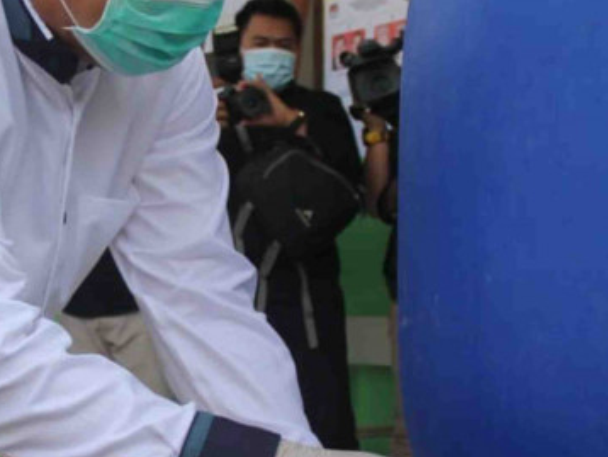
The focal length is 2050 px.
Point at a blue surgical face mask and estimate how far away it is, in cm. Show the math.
Position in the image: (143, 21)
Edges: (61, 7), (214, 28)
Size in pixels = √((214 - 61)² + (28 - 7)²) = 154 px
Physical size ≈ 17.0 cm
Depth = focal length × physical size / size in pixels = 2050 × 17.0 / 154 = 226.3 cm
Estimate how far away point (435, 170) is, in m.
2.219
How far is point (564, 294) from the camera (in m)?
2.089
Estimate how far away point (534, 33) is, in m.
2.117
